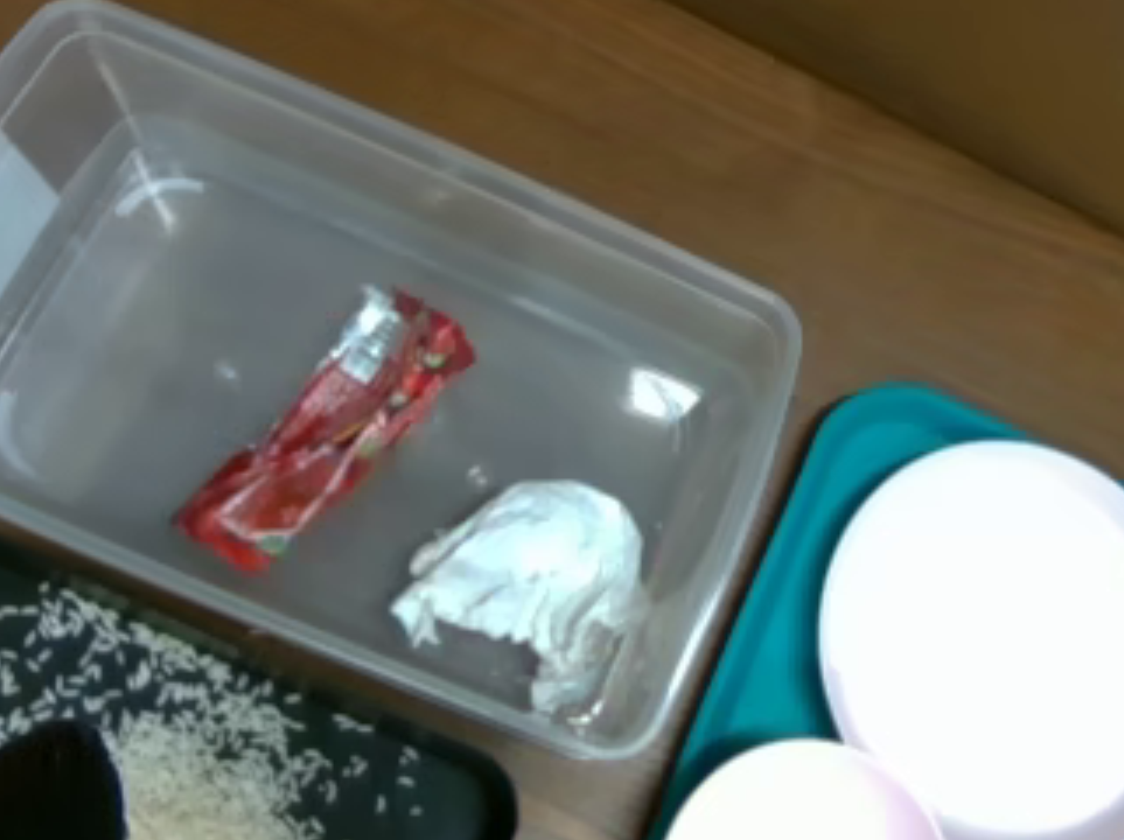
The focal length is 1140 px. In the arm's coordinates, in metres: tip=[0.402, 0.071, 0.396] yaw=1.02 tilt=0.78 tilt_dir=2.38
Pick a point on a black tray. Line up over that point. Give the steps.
Black tray: pixel (418, 813)
Going straight down, the gripper lands at: (460, 750)
Offset right in the picture ~ -0.015 m
Offset up in the picture ~ -0.025 m
Picture right, in the arm's axes = (cos(yaw), sin(yaw)) = (cos(1.02), sin(1.02)) = (0.523, 0.852)
Picture up, in the arm's axes = (-sin(yaw), cos(yaw)) = (-0.852, 0.523)
Move = offset right * picture right + offset up * picture up = -0.015 * (0.523, 0.852) + (-0.025) * (-0.852, 0.523) = (0.013, -0.026) m
New position = tip + move = (0.402, 0.071) + (0.013, -0.026) = (0.415, 0.045) m
Length of the move = sqrt(0.013**2 + (-0.026)**2) = 0.029 m
Lined up before the move (within 0.02 m)? 0.029 >= 0.02, so no
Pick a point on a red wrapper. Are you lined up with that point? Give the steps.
Red wrapper: pixel (400, 351)
Going straight down, the gripper lands at: (460, 750)
Offset right in the picture ~ -0.036 m
Offset up in the picture ~ 0.161 m
Picture right, in the arm's axes = (cos(yaw), sin(yaw)) = (cos(1.02), sin(1.02)) = (0.523, 0.852)
Picture up, in the arm's axes = (-sin(yaw), cos(yaw)) = (-0.852, 0.523)
Move = offset right * picture right + offset up * picture up = -0.036 * (0.523, 0.852) + 0.161 * (-0.852, 0.523) = (-0.156, 0.054) m
New position = tip + move = (0.402, 0.071) + (-0.156, 0.054) = (0.246, 0.125) m
Length of the move = sqrt((-0.156)**2 + 0.054**2) = 0.165 m
Lined up (within 0.02 m)? 0.165 >= 0.02, so no
